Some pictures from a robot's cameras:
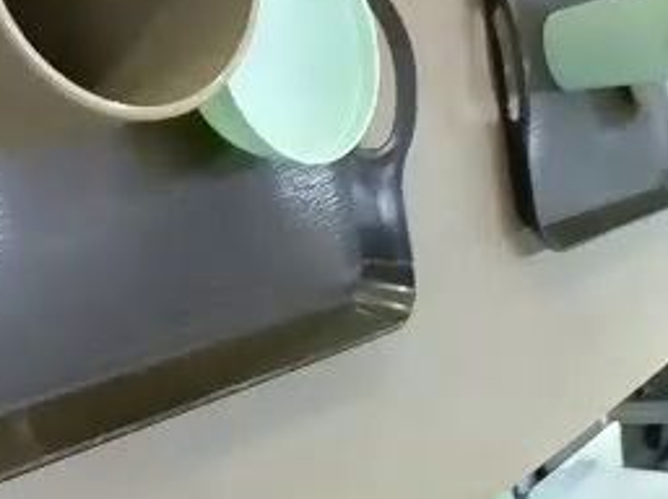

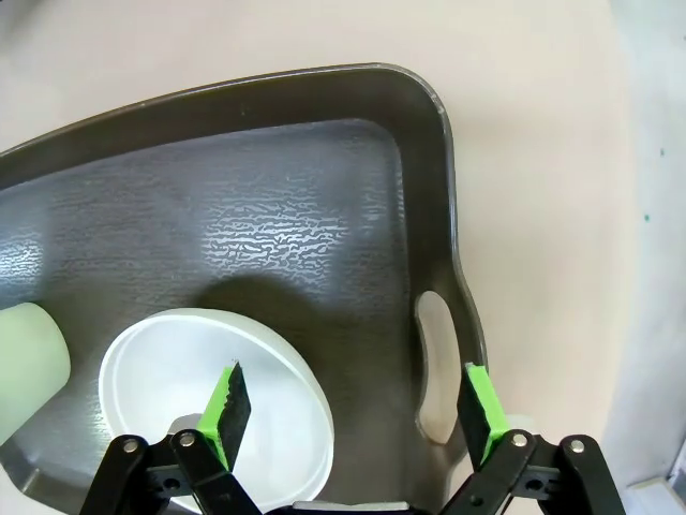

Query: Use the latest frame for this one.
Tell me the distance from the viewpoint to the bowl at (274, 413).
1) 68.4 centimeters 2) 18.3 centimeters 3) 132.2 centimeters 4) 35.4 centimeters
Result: 2)
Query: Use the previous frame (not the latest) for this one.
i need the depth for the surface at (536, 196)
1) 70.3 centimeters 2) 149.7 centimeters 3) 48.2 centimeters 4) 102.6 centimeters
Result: 1)
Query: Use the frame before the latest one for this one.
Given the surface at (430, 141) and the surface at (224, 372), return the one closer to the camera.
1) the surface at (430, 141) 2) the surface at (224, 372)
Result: 2)
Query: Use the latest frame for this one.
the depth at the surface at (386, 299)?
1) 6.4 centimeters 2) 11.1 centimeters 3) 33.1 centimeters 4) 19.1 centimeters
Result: 4)
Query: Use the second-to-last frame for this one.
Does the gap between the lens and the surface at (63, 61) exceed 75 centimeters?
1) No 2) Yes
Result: 1)
